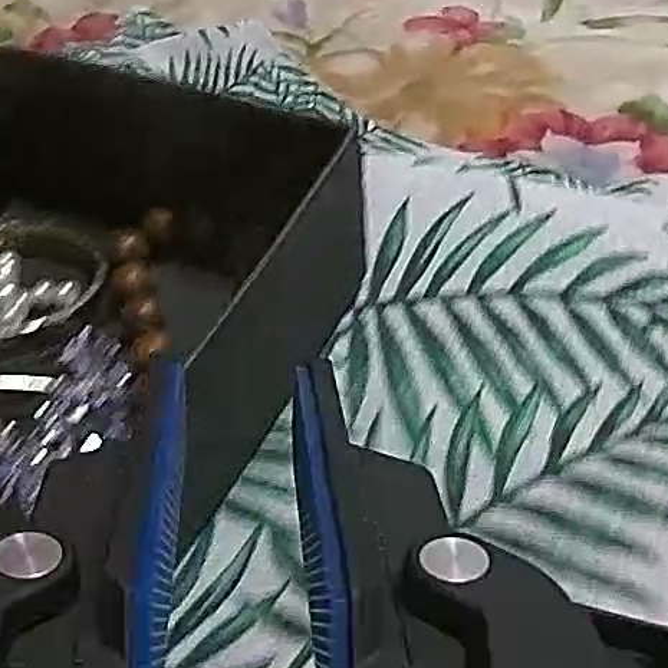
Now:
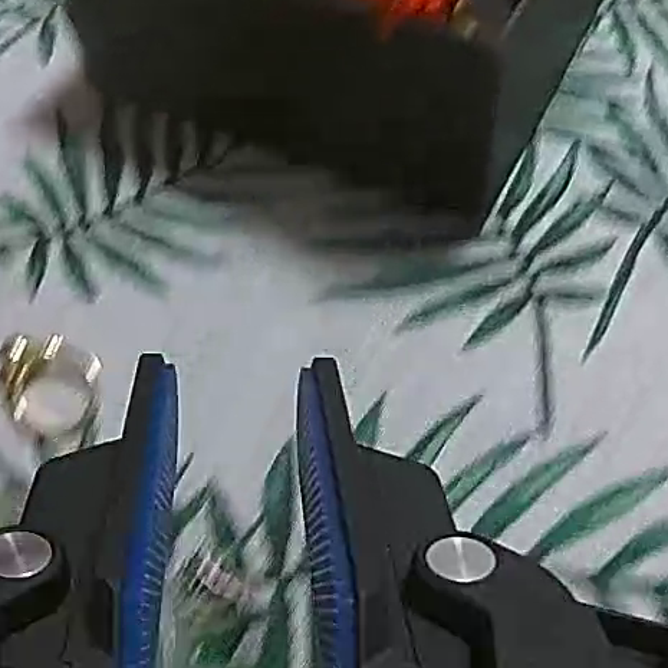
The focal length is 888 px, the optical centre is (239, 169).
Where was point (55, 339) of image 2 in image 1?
out of view
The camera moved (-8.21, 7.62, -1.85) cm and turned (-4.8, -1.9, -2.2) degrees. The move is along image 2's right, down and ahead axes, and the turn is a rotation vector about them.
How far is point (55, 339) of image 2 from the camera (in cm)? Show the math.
In image 1: out of view, so can't triangulate
Depth by eye ~ 20.0 cm
